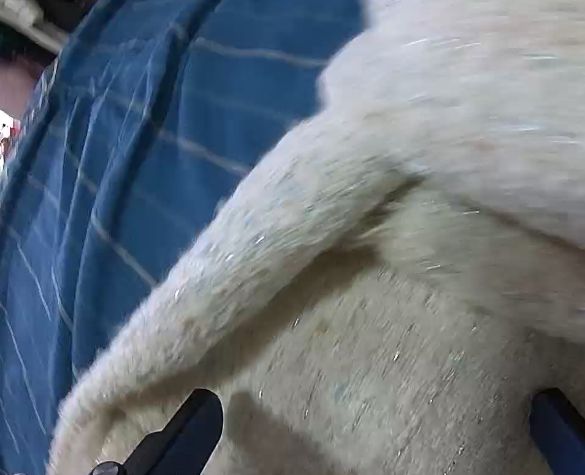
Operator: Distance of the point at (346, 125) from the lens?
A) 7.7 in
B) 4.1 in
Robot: B
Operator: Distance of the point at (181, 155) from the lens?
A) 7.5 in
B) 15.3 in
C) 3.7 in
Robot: A
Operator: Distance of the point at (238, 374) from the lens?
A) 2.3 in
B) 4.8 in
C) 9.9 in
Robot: B
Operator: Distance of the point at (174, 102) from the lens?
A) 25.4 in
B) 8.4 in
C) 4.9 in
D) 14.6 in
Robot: B
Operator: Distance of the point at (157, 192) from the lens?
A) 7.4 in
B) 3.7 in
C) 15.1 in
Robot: A
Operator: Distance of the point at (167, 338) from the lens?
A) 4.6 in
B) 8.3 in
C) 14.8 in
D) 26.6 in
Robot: A
